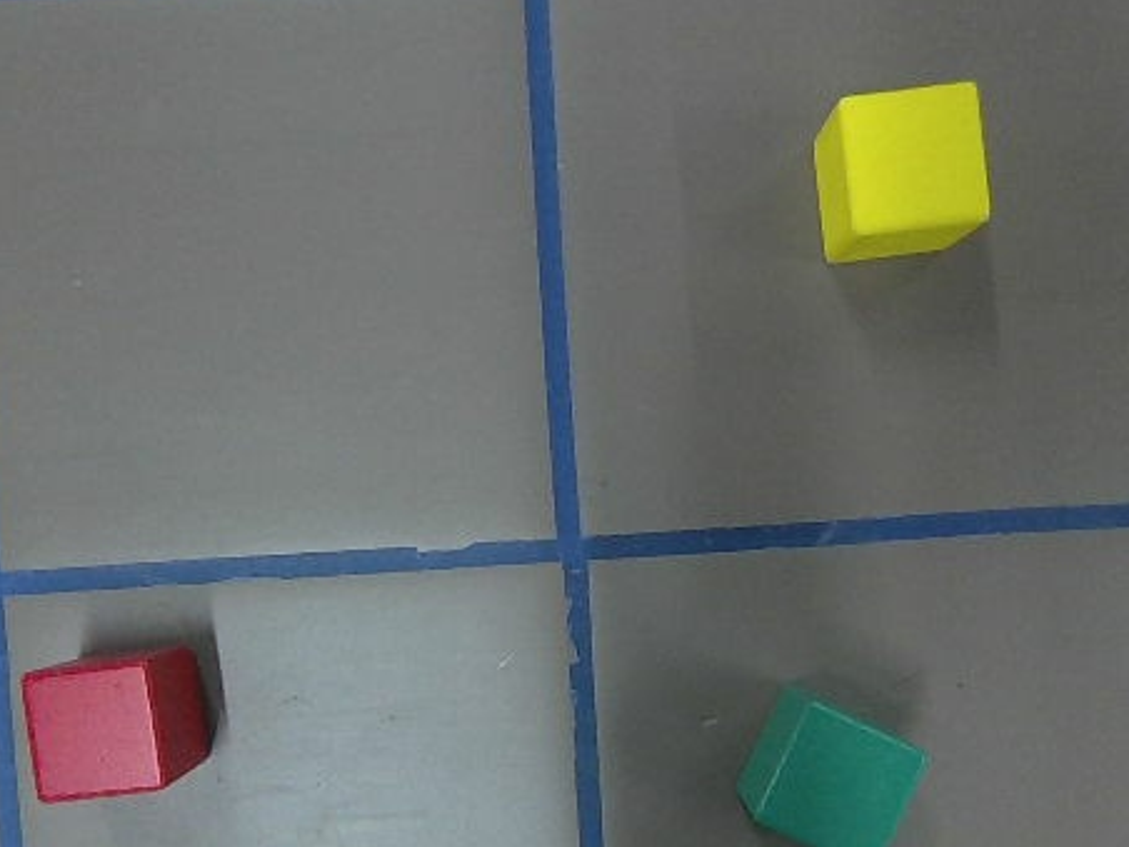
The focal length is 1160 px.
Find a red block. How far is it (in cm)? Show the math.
Pixel: (118, 725)
Edges: (27, 735), (206, 714)
Size in pixels = sqrt((206 - 27)**2 + (735 - 714)**2) = 180 px
Real size ~ 6.8 cm
Distance from the camera = focal length * real size / size in pixels = 1160 * 6.8 / 180 = 43.8 cm
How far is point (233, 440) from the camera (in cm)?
47.3
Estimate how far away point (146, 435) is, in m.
0.47
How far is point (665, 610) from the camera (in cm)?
47.4
